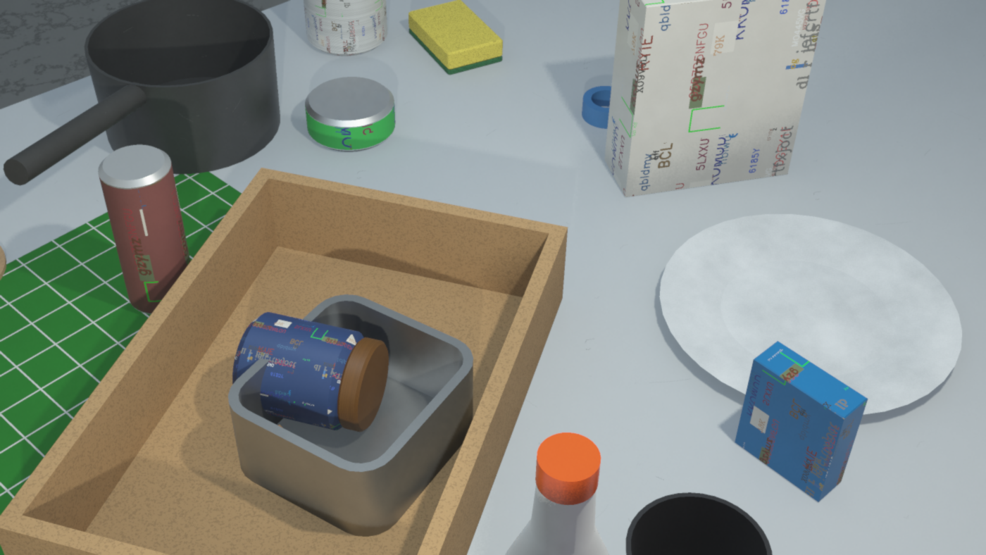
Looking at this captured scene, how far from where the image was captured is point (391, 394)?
35.28 inches

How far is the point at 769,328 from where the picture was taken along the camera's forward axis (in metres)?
0.961

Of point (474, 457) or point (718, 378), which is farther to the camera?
point (718, 378)

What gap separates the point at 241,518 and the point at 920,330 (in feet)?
1.774

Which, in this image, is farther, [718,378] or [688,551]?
[718,378]

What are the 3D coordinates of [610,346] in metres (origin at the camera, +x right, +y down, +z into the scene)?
(0.092, 0.055, 0.948)

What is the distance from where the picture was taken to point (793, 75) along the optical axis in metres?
1.050

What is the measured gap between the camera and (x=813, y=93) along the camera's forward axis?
1.233 metres

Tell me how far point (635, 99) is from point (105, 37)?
0.506 meters

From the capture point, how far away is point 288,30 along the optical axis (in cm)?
130.9

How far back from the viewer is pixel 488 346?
940 mm

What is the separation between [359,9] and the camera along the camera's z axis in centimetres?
123.4

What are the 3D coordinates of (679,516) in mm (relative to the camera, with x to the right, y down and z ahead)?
(113, 144, 724)

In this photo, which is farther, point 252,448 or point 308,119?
point 308,119

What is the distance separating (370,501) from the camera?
77.9 centimetres

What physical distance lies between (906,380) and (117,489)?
580 mm

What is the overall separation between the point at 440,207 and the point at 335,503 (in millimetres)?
270

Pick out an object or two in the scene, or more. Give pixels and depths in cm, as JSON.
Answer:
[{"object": "can", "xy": [144, 222], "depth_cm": 89.9}, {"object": "box", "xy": [799, 420], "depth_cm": 81.0}]
